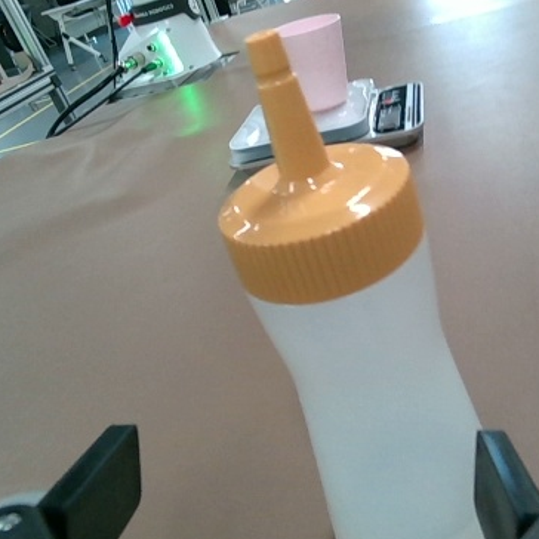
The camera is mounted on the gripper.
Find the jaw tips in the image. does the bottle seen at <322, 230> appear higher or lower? In the image, the bottle seen at <322, 230> appears higher than the jaw tips.
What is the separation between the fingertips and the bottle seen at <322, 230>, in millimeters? I estimate 69mm.
